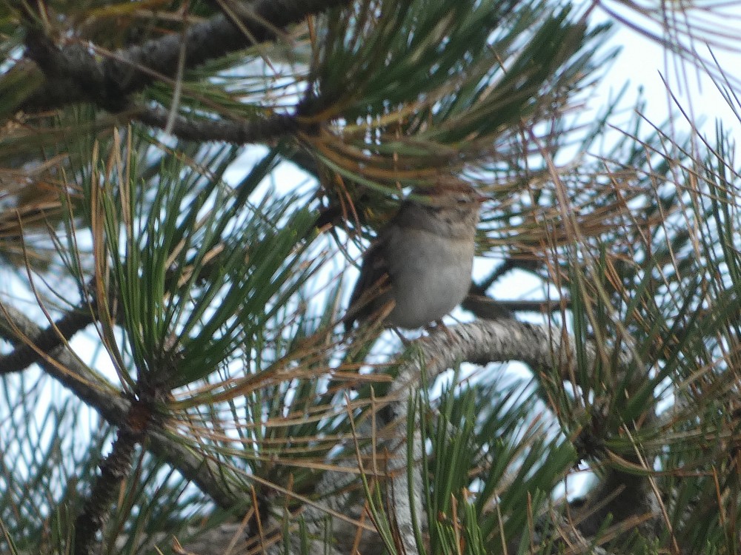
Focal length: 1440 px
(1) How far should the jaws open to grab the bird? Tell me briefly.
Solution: It measures about 5.6 cm.
